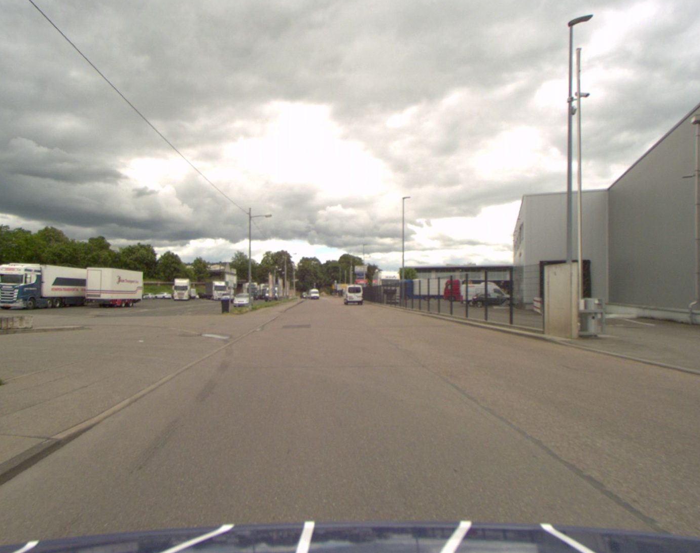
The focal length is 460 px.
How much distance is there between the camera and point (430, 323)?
74.1 feet

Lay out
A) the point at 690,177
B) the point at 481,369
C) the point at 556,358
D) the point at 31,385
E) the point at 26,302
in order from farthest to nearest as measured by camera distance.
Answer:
1. the point at 26,302
2. the point at 690,177
3. the point at 556,358
4. the point at 481,369
5. the point at 31,385

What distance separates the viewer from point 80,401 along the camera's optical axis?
6.53 meters

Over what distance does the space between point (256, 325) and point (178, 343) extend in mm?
8167

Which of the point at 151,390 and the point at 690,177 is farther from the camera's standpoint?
the point at 690,177

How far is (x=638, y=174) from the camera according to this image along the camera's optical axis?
101 feet

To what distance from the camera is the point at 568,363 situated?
33.7 feet

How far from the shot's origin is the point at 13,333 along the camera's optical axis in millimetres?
15784

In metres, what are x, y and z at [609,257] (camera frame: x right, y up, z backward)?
(19.93, 1.43, -38.08)

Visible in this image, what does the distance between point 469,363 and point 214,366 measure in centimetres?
564

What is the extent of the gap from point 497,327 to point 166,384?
44.1 ft

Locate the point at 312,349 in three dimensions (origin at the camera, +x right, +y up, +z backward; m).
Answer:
(-1.15, -2.09, -12.93)

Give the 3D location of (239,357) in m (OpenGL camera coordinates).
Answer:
(-2.91, -2.09, -11.64)

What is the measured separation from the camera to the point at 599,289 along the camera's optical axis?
3825 centimetres

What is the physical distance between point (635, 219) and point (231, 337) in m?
27.3

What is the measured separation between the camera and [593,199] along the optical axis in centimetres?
3859

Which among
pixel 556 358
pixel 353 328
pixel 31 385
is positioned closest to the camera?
pixel 31 385

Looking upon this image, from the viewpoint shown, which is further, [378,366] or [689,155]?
[689,155]

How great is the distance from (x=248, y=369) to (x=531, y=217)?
35.2m

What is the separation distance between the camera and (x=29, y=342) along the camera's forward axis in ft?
44.8

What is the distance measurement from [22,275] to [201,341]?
30674 millimetres

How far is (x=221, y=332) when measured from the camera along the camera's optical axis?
18.7 metres

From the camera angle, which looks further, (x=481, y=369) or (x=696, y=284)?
(x=696, y=284)
